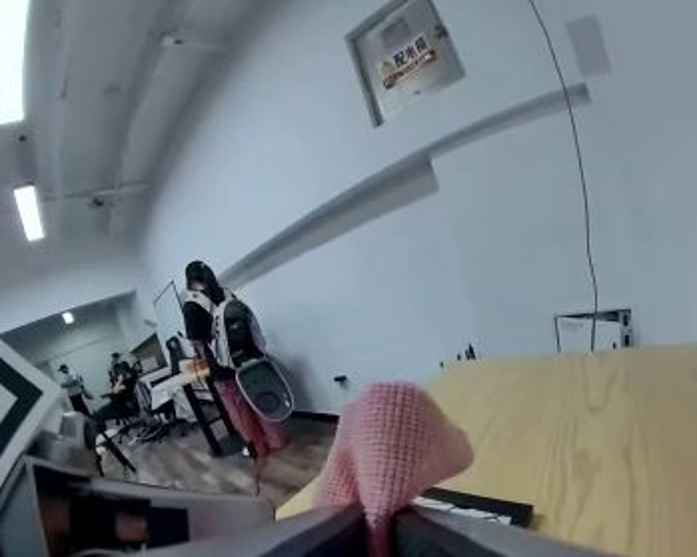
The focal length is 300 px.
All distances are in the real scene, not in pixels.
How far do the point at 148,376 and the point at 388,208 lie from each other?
4.77 meters

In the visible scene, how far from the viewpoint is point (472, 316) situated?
126.3cm

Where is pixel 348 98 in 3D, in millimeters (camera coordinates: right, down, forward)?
(-12, -931, 1527)

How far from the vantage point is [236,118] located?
2248 mm

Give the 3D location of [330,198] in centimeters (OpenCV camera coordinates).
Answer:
(-10.1, -44.6, 171.7)

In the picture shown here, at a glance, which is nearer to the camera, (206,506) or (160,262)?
(206,506)

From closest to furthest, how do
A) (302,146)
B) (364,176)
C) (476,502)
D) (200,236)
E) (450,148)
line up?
(476,502) → (450,148) → (364,176) → (302,146) → (200,236)

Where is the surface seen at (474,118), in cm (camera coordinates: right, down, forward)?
(46.5, -64.1, 110.2)

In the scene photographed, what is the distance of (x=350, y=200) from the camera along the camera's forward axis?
1751mm

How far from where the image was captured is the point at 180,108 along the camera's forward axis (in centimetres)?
283.9

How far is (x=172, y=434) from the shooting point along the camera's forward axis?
3.48 meters

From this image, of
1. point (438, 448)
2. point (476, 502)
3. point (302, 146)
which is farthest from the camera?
point (302, 146)

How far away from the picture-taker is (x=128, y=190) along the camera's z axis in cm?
381.9

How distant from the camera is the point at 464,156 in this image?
1190 millimetres

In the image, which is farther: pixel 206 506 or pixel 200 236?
pixel 200 236

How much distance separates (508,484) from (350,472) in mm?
264

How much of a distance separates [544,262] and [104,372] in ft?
21.16

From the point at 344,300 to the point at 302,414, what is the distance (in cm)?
135.7

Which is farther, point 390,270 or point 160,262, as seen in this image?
point 160,262

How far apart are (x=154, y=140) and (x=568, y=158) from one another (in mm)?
3832

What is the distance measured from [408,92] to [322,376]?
190.5cm

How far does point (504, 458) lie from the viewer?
0.929 ft

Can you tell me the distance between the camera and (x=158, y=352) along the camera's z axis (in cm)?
494.5
